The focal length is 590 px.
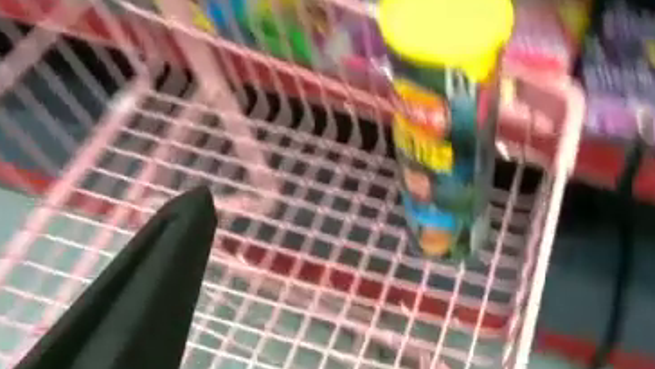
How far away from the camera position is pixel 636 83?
27.53 inches

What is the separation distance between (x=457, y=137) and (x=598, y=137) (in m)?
0.361

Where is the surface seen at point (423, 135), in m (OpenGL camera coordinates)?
(0.064, 0.031, -0.383)

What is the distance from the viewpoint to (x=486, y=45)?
0.329 metres

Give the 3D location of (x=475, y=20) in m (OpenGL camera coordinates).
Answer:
(0.087, 0.094, -0.341)

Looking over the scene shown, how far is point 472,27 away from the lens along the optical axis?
1.107ft

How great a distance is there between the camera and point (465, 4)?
13.78 inches

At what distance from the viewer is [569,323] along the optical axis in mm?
972

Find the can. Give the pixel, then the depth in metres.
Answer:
(441, 137), 0.380 metres

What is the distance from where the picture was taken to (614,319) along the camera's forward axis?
3.170 feet

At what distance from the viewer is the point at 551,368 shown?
94.2cm

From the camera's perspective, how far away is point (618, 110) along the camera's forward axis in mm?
678

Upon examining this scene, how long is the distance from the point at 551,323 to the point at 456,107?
75.4 centimetres
